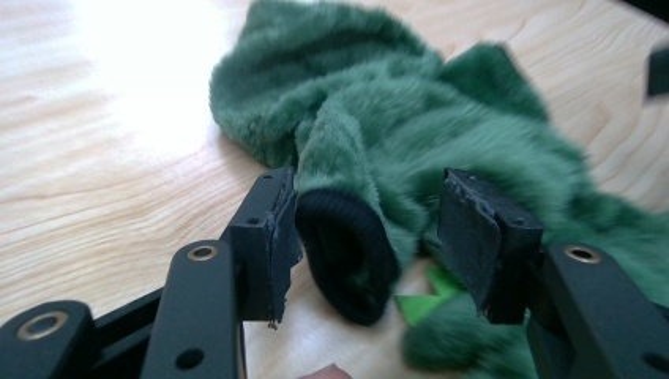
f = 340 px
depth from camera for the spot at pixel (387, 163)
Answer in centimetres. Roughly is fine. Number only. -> 14
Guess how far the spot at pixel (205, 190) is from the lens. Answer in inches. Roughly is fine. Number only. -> 6
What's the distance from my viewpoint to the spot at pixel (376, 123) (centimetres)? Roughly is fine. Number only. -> 13
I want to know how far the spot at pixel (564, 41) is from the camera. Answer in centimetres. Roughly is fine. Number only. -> 29
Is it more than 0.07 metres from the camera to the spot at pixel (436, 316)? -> yes
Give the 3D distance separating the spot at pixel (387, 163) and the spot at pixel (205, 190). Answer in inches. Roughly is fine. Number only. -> 3
